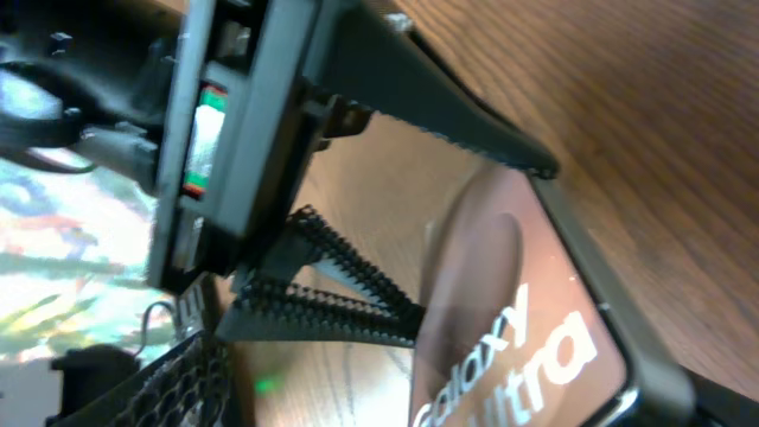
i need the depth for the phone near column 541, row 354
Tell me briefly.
It's roughly 2.7 inches from the lens.
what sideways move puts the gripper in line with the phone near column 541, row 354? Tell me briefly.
Close to 1.2 inches to the right.
